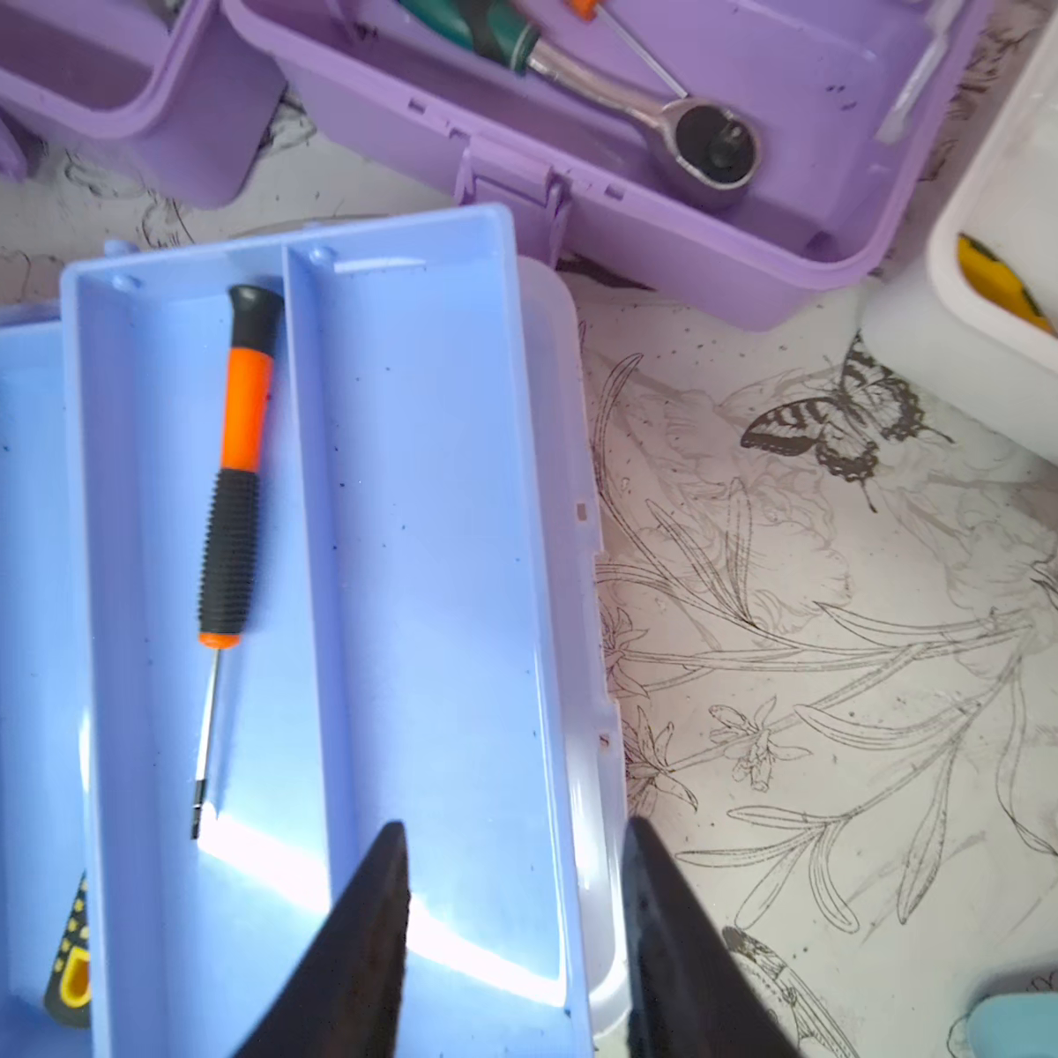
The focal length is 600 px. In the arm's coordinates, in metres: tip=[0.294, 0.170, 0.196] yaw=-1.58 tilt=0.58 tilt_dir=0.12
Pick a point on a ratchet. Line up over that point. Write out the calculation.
Ratchet: pixel (698, 137)
Spot straight below the gripper: (535, 759)
Offset right in the image ≈ 0.066 m
Offset up in the image ≈ 0.227 m
Image right, in the arm's axes = (cos(yaw), sin(yaw)) = (cos(-1.58), sin(-1.58)) = (-0.009, -1.000)
Image up, in the arm's axes = (-sin(yaw), cos(yaw)) = (1.000, -0.009)
Move = offset right × image right + offset up × image up = 0.066 × (-0.009, -1.000) + 0.227 × (1.000, -0.009) = (0.226, -0.068) m
New position = tip + move = (0.294, 0.170) + (0.226, -0.068) = (0.520, 0.102) m
Length of the move = √(0.226² + (-0.068)²) = 0.236 m
Already lined up (within 0.02 m)? 0.236 ≥ 0.02, so no
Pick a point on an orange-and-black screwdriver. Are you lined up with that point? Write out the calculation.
Orange-and-black screwdriver: pixel (234, 459)
Spot straight below the gripper: (535, 759)
Offset right in the image ≈ -0.085 m
Offset up in the image ≈ 0.073 m
Image right, in the arm's axes = (cos(yaw), sin(yaw)) = (cos(-1.58), sin(-1.58)) = (-0.009, -1.000)
Image up, in the arm's axes = (-sin(yaw), cos(yaw)) = (1.000, -0.009)
Move = offset right × image right + offset up × image up = -0.085 × (-0.009, -1.000) + 0.073 × (1.000, -0.009) = (0.074, 0.084) m
New position = tip + move = (0.294, 0.170) + (0.074, 0.084) = (0.368, 0.254) m
Length of the move = √(0.074² + 0.084²) = 0.112 m
Lined up (within 0.02 m)? 0.112 ≥ 0.02, so no
